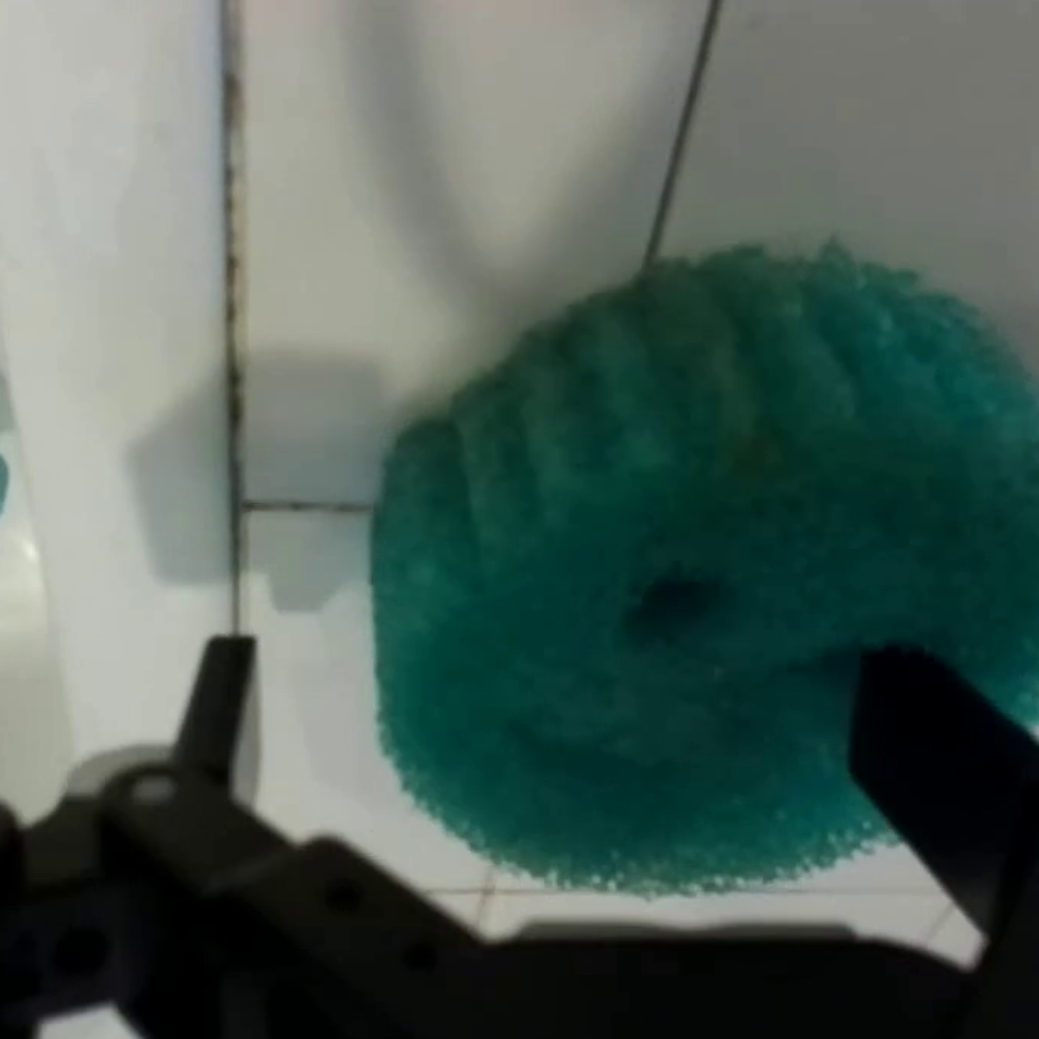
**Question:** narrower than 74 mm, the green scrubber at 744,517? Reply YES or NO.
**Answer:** NO

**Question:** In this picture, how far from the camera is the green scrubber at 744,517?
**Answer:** Estimated at 126 mm.

